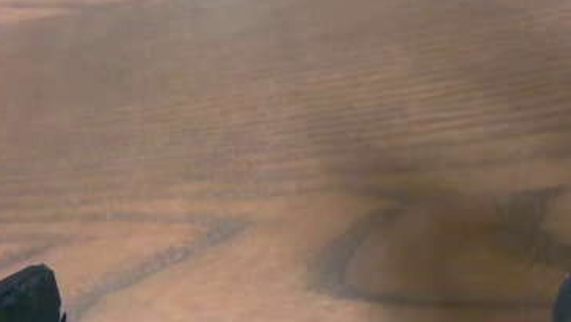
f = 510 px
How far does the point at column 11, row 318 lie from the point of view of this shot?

8.4 centimetres

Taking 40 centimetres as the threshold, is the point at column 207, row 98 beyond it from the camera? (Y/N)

N

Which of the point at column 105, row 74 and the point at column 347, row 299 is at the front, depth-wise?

the point at column 347, row 299

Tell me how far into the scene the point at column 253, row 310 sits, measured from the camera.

25.3 centimetres

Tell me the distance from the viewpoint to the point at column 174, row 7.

35.6 centimetres

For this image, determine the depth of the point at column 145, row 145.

30.8 centimetres

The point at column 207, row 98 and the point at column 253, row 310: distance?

13.1 centimetres

